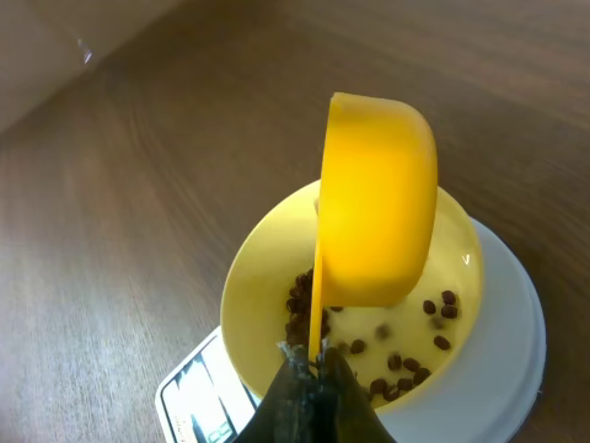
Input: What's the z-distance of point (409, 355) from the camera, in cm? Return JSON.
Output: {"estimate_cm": 18.8}
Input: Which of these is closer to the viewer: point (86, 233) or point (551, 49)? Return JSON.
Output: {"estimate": "point (551, 49)"}
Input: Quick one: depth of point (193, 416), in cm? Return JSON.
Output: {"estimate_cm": 24.2}
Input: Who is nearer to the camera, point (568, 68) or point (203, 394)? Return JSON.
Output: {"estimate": "point (203, 394)"}
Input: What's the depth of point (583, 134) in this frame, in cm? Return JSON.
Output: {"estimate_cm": 25.5}
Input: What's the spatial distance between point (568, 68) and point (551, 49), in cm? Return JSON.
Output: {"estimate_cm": 2.9}
